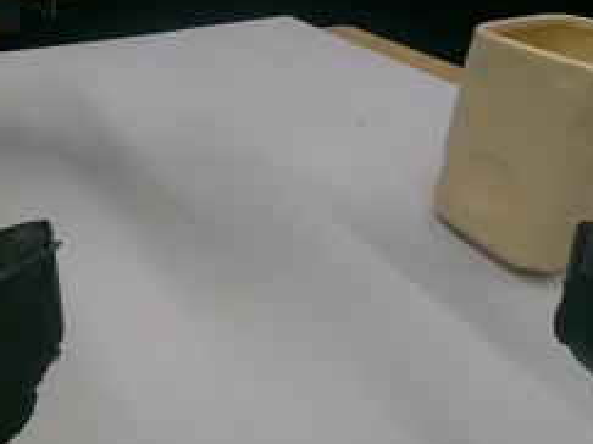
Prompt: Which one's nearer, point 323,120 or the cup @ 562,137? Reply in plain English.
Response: I'd say the cup @ 562,137.

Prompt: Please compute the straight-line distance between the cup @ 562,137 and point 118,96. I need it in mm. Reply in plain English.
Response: 341 millimeters

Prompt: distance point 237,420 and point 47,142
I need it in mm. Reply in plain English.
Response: roughly 260 millimeters

